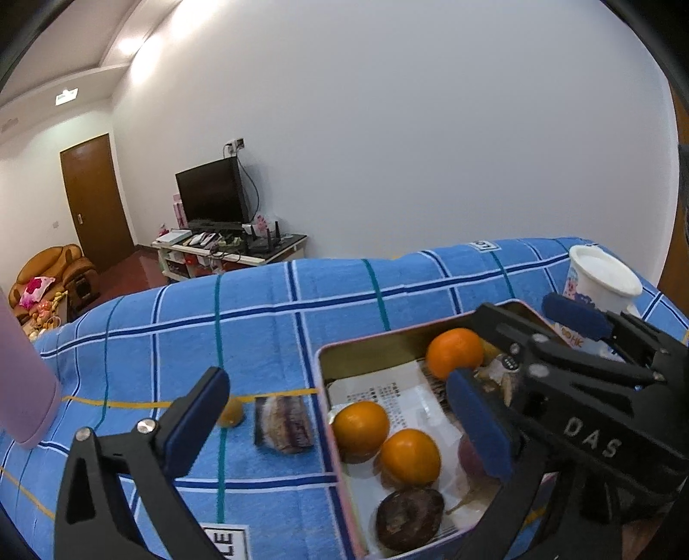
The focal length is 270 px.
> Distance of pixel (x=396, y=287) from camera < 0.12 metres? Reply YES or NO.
NO
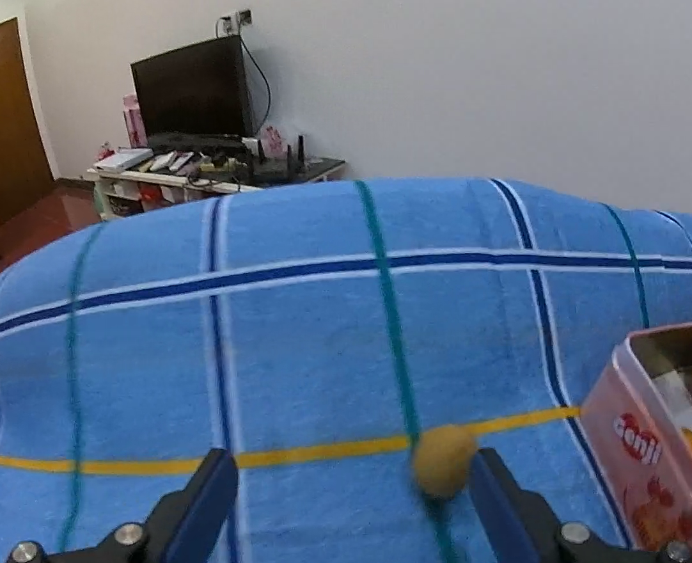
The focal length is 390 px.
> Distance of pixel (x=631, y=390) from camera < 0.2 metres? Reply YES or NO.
YES
